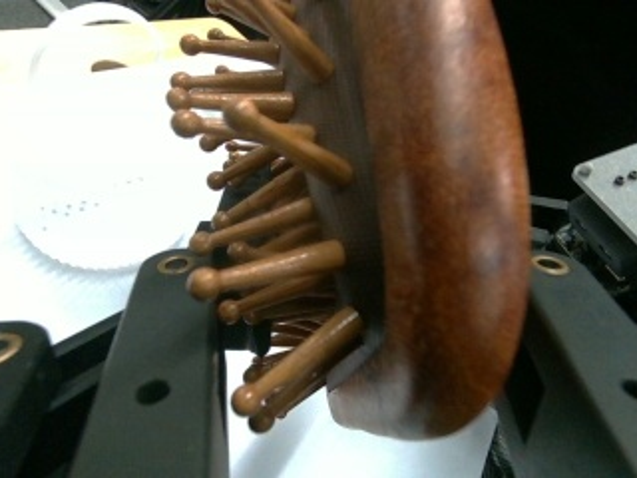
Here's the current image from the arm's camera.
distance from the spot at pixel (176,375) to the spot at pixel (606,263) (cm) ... 25.4
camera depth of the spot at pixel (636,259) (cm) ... 22.3
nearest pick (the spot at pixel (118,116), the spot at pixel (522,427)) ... spot at pixel (522,427)
